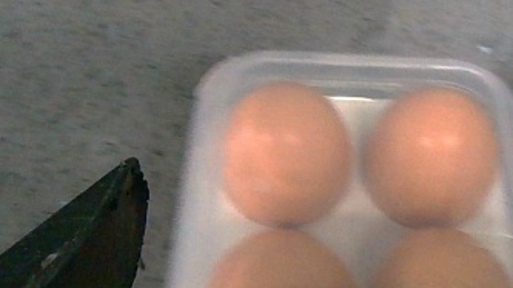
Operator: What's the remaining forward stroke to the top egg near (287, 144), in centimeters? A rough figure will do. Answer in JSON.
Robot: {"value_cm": 6}
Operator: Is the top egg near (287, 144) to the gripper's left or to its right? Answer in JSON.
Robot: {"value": "left"}
